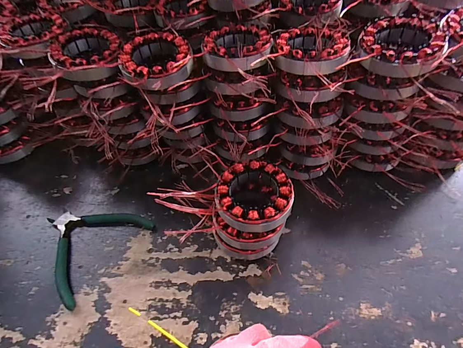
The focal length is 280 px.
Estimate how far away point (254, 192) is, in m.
0.31
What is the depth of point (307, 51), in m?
0.32
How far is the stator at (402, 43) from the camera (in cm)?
31.8
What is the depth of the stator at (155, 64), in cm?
34.0
